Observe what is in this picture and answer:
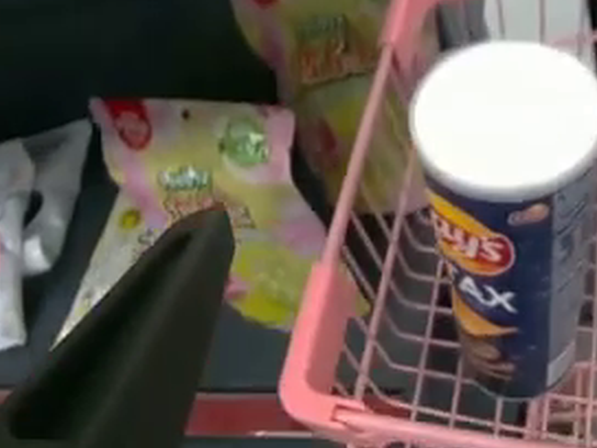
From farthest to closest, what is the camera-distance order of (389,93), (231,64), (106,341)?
1. (231,64)
2. (389,93)
3. (106,341)

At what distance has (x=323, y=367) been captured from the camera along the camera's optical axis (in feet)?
1.056

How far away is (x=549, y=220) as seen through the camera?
243 mm

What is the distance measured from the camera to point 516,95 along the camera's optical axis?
0.245 m

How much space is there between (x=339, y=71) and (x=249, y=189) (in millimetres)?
136

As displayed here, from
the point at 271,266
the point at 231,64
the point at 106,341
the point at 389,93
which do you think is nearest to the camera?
the point at 106,341

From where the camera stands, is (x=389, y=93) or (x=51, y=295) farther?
(x=51, y=295)

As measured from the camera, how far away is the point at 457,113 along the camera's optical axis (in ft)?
0.812

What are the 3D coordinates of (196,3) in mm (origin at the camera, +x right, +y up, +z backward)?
(-82, 185, -643)

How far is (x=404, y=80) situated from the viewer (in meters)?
0.431

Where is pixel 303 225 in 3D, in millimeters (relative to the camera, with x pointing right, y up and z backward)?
(5, -1, -492)

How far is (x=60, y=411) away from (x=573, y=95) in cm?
20.3

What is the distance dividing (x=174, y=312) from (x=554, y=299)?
22.9 cm

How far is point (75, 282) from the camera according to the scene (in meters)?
0.730

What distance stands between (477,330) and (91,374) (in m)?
0.259

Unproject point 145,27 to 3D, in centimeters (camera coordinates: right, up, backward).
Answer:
(-12.9, 17.2, -68.1)

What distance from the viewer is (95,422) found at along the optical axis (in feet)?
0.275

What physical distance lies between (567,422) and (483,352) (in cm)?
60.3

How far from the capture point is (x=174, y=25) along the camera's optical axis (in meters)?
0.669

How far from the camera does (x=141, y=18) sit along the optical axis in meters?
0.675

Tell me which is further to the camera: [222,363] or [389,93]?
[222,363]

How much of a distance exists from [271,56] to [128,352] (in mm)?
527
